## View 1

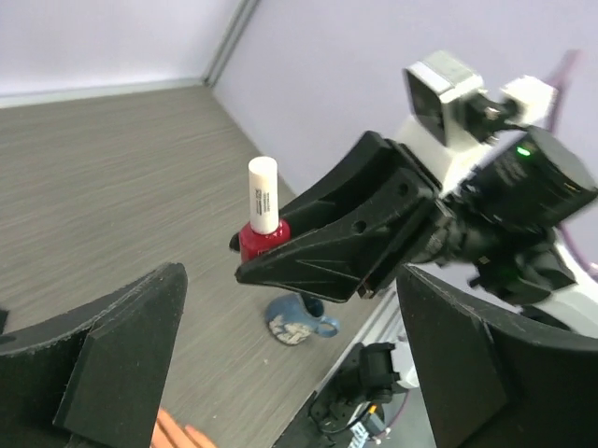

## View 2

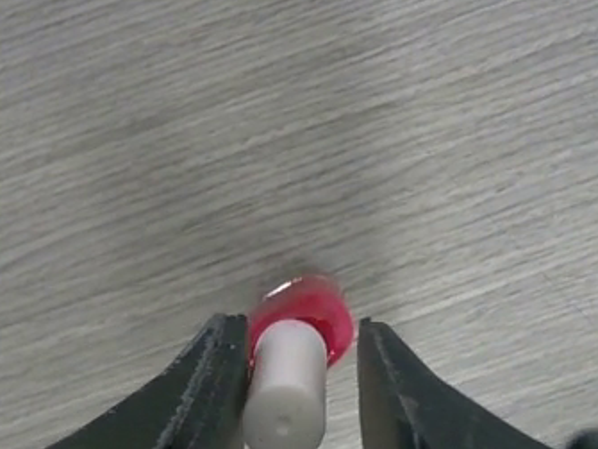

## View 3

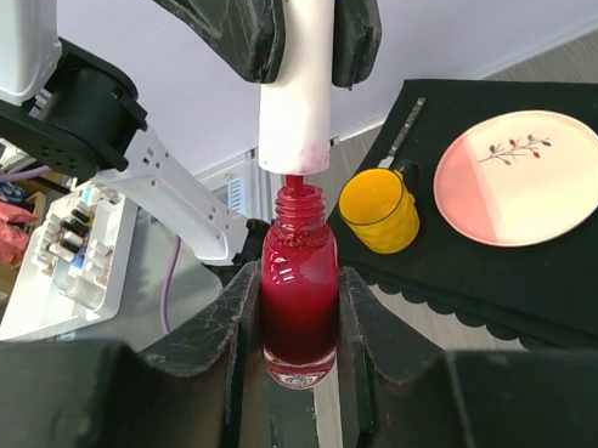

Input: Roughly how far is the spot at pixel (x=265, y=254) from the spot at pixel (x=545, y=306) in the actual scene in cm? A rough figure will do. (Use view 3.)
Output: Approx. 48 centimetres.
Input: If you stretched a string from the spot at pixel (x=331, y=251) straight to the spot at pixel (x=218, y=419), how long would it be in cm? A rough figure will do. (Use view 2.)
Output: Approx. 11 centimetres.
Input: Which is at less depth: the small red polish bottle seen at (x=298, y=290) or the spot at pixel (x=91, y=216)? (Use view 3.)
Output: The small red polish bottle seen at (x=298, y=290).
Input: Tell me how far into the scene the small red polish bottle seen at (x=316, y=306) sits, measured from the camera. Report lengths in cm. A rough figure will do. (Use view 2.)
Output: Approx. 17 centimetres.
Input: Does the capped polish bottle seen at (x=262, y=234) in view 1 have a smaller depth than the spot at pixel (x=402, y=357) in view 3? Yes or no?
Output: No.
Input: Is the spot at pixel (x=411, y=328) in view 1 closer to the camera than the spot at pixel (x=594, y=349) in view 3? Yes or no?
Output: Yes.
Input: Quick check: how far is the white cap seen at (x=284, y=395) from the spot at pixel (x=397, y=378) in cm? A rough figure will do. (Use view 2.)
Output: Approx. 2 centimetres.
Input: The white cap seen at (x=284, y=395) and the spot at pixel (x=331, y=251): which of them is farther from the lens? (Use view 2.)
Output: The spot at pixel (x=331, y=251).
